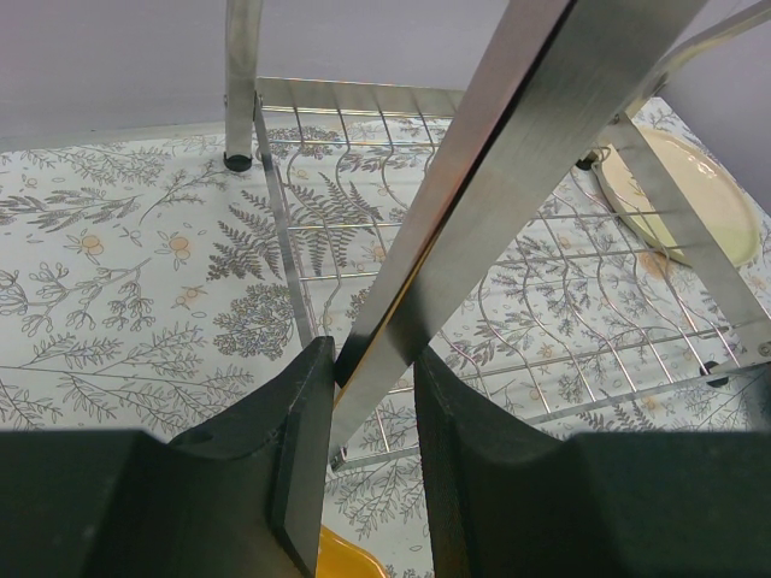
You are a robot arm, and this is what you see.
Input: What lateral offset do the fingertips have to make up to be aligned with the dish rack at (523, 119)?
Output: Right: 0.022 meters
